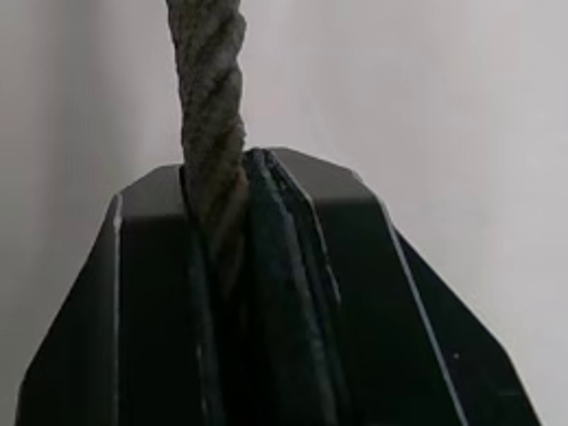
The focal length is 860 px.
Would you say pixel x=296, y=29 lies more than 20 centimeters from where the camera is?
nope
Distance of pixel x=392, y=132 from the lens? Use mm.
135 millimeters
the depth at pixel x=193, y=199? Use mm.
73 millimeters
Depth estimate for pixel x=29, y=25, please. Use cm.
13.3 centimeters
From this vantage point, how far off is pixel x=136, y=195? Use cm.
7.5 centimeters
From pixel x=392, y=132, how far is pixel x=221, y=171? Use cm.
6.7 centimeters
